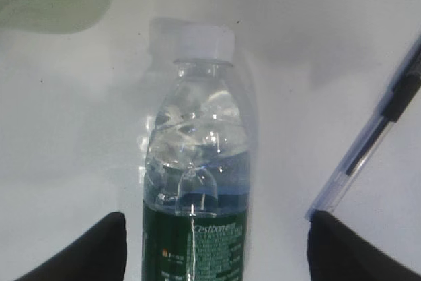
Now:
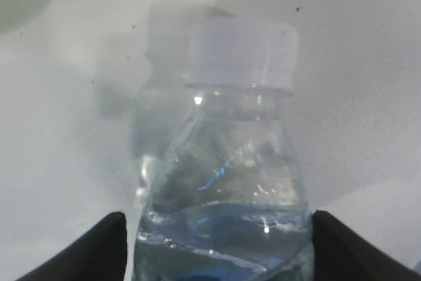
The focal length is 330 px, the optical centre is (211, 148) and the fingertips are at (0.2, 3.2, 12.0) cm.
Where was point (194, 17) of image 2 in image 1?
[175, 26]
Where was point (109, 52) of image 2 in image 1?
[124, 50]
